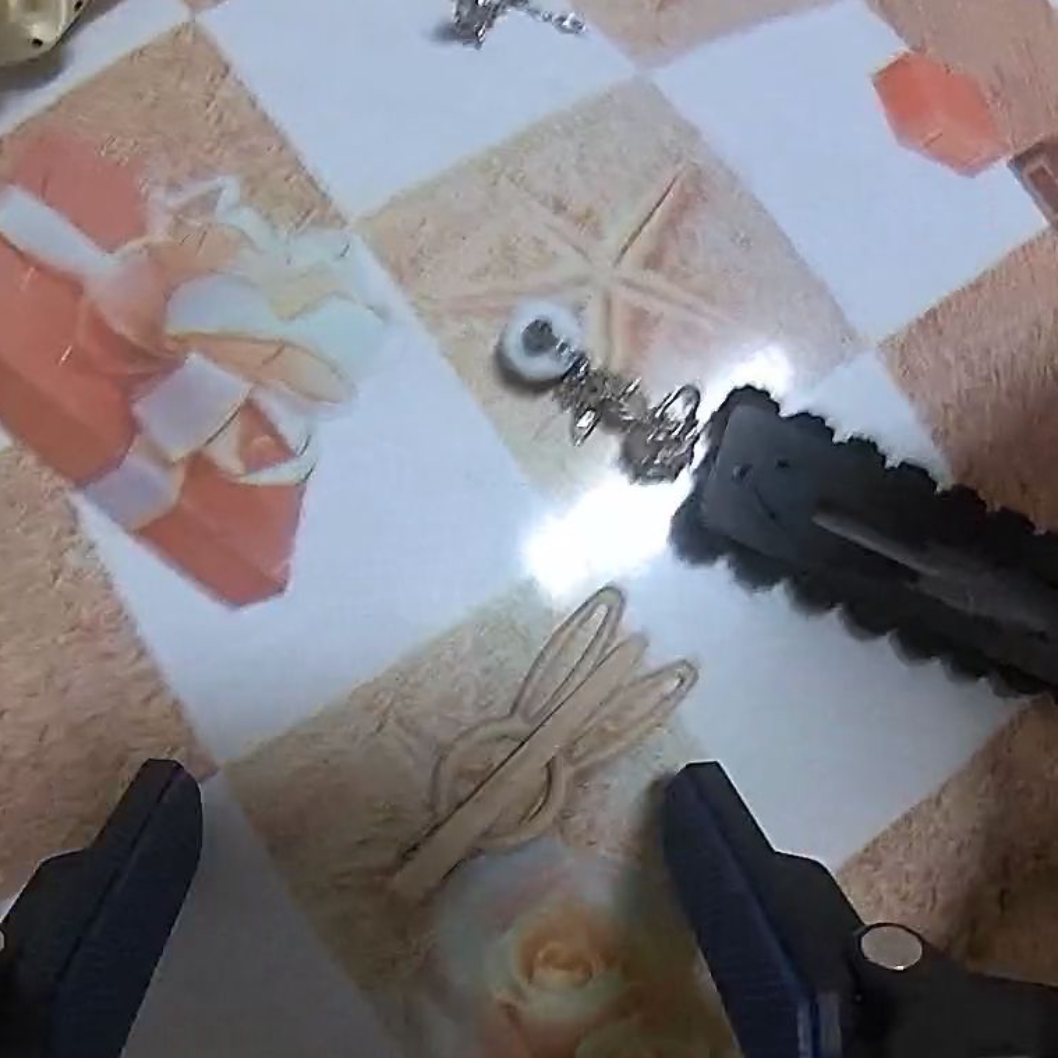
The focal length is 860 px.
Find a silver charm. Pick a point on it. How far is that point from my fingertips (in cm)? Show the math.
Where the fingertips would meet: pixel (425, 775), depth ≈ 13.1 cm
Silver charm: pixel (538, 350), depth ≈ 12.9 cm
Ahead = object depth − fingertip depth = 12.9 − 13.1 = -0.2 cm
Right of the fingertips ≈ 1.7 cm
Down from the fingertips ≈ -6.6 cm
Total distance = √(ahead² + right² + down²) = √((-0.2)² + 1.7² + (-6.6)²) = 6.8 cm
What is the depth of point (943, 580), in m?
0.121
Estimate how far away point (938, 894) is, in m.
0.117
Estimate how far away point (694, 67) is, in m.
0.143
